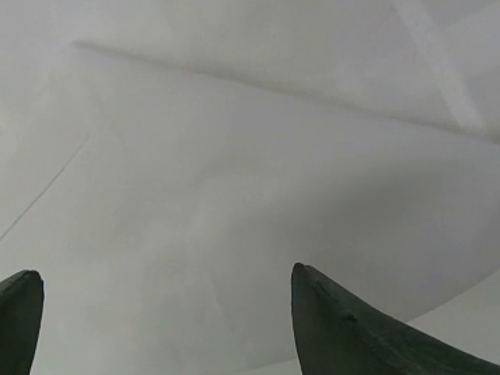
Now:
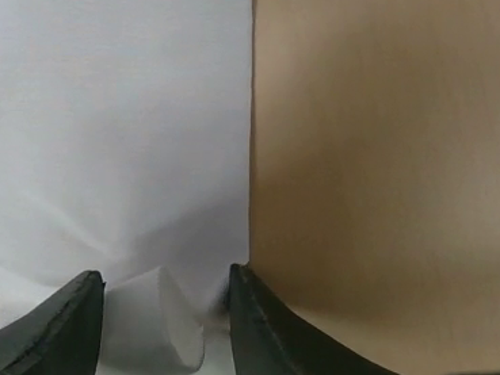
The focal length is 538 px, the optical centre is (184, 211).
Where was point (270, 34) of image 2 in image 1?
out of view
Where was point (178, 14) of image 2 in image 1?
out of view
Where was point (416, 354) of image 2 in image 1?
out of view
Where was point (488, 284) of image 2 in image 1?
out of view
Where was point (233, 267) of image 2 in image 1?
on the gripper
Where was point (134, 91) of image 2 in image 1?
out of view
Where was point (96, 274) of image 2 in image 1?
on the gripper
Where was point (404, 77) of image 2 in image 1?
out of view
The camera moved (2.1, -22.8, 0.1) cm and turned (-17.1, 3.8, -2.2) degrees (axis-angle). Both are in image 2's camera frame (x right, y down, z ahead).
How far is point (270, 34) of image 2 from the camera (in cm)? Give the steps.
Match in image 1: out of view, so can't triangulate
Depth: about 11.9 cm
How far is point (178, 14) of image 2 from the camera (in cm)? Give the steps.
Match in image 1: out of view, so can't triangulate
Depth: about 12.2 cm
